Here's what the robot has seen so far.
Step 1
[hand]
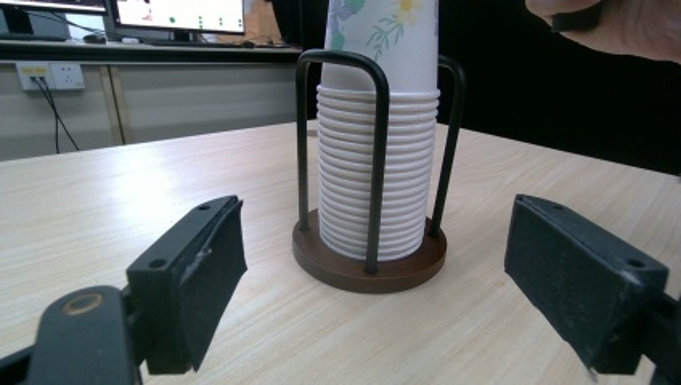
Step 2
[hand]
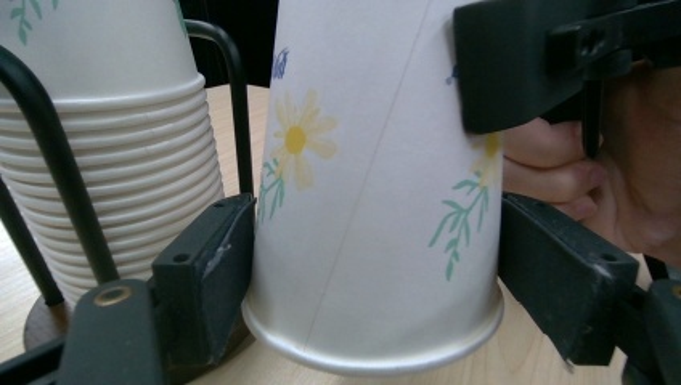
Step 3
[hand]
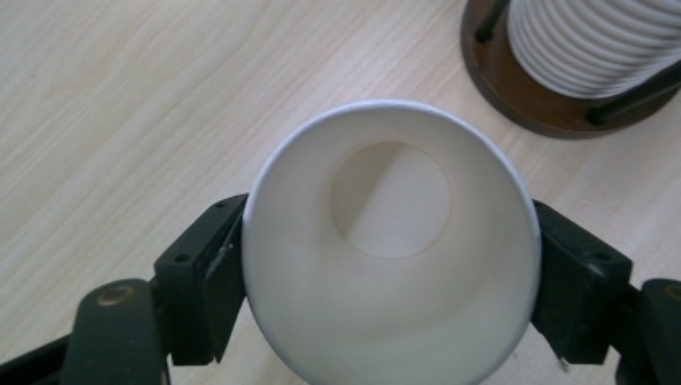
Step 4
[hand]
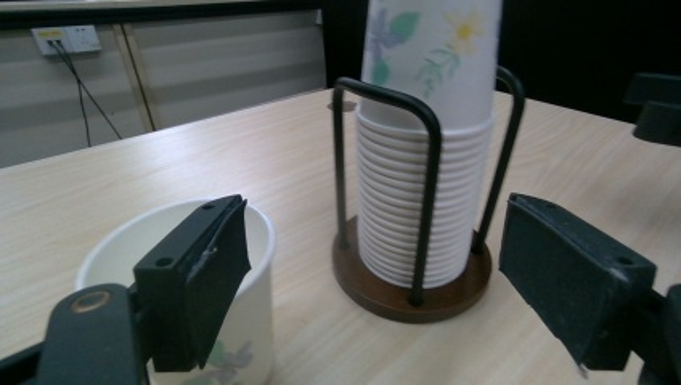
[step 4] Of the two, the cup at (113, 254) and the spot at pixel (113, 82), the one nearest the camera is the cup at (113, 254).
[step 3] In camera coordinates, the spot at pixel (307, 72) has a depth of 17.8 centimeters.
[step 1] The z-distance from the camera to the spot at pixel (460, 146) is 51.2 centimeters.
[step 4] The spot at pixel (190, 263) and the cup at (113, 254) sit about 10.6 centimeters from each other.
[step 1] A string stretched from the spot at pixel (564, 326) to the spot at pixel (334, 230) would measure 15.2 centimeters.
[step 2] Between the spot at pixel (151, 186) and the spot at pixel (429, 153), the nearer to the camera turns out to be the spot at pixel (429, 153).
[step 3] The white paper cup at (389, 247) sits 12.6 centimeters from the camera.
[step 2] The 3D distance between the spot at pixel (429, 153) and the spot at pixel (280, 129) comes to 2.9 centimeters.
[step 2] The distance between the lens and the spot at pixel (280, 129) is 6.9 centimeters.
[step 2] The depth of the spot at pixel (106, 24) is 9.8 centimeters.
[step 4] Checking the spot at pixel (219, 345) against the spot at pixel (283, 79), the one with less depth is the spot at pixel (219, 345).
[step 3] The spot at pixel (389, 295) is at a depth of 10.0 centimeters.
